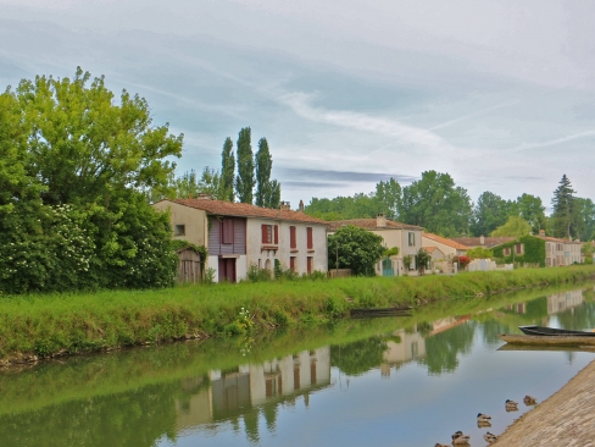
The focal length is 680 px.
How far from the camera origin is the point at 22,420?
52.2 ft

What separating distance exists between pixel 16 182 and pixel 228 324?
10598mm

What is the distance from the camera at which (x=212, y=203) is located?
41.8 metres

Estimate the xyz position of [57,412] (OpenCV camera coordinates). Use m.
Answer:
(-5.99, 4.71, 16.79)

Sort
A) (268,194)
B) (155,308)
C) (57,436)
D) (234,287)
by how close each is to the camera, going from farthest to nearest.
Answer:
(268,194)
(234,287)
(155,308)
(57,436)

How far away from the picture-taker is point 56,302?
2462 centimetres

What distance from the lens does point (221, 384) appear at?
20.1m

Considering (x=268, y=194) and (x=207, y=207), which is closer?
(x=207, y=207)

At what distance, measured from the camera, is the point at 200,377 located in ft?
69.0

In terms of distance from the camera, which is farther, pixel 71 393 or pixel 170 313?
pixel 170 313

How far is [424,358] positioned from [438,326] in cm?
1063

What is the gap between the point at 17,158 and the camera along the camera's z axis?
27397 millimetres

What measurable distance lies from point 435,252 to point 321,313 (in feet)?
125

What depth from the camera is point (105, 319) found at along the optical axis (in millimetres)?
25009

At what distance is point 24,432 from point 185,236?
81.2ft

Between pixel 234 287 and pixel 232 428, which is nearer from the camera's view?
pixel 232 428

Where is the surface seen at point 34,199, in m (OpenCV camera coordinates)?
(-10.55, -0.95, 27.29)

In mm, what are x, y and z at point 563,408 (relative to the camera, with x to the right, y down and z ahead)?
(4885, 3389, 12346)

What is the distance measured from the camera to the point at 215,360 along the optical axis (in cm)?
2391

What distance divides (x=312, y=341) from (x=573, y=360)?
34.5 ft

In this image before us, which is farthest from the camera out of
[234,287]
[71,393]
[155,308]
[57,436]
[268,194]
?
[268,194]

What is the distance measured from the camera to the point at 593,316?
3888 centimetres

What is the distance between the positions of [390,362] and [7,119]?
55.7ft
